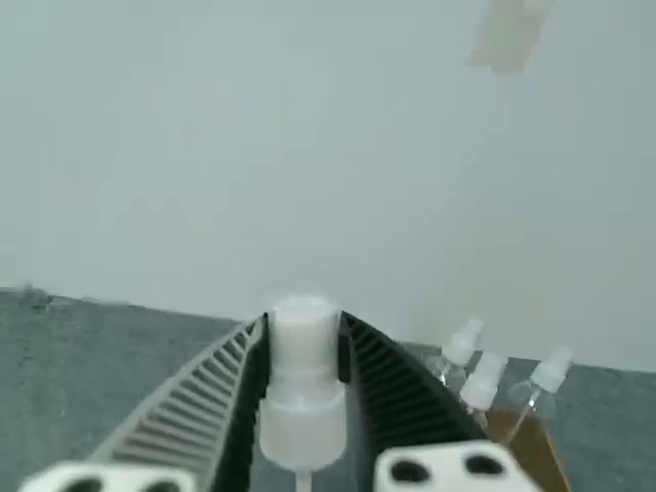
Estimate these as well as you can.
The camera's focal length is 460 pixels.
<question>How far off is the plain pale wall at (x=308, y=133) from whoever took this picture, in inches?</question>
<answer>Somewhere near 20.8in.</answer>
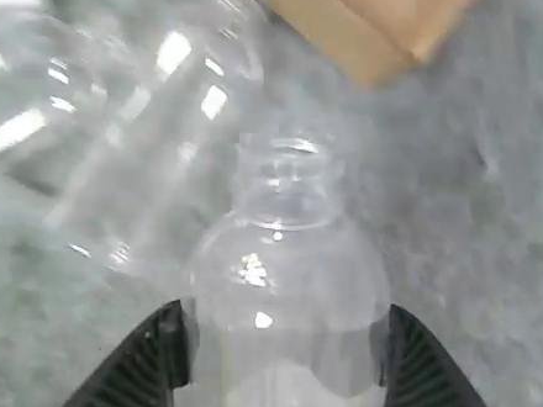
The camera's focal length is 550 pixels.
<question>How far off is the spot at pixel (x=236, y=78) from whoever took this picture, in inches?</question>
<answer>Somewhere near 9.0in.</answer>
